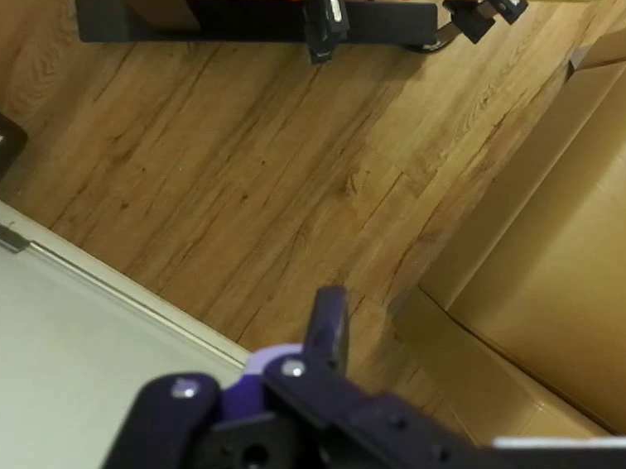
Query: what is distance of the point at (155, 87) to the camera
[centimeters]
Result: 130.9 centimeters
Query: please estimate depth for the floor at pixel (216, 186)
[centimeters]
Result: 135.8 centimeters
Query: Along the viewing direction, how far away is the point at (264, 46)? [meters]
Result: 1.317 meters
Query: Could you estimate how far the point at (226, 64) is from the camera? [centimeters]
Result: 131.6 centimeters
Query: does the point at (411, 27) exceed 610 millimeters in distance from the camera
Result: yes
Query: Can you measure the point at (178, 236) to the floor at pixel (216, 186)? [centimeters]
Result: 13.7 centimeters
